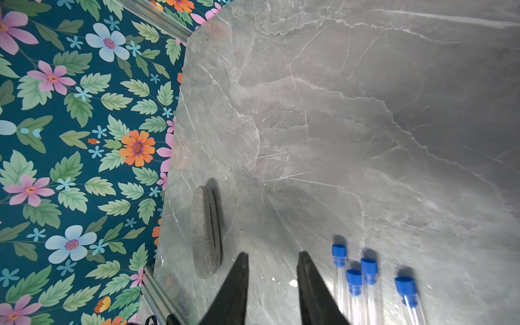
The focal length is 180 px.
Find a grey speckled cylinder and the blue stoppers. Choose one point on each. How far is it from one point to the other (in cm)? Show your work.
Grey speckled cylinder: pixel (205, 233), depth ≈ 34.0 cm
Blue stoppers: pixel (369, 267), depth ≈ 18.6 cm
Gap in the image plane ≈ 22.2 cm
Depth gap = 34.0 − 18.6 = 15.4 cm
Straight-line distance = √(gap in the image plane² + depth gap²) = √(22.2² + 15.4²) = 27.0 cm
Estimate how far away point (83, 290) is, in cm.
50.1
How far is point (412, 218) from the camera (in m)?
0.178
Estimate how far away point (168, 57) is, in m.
0.617
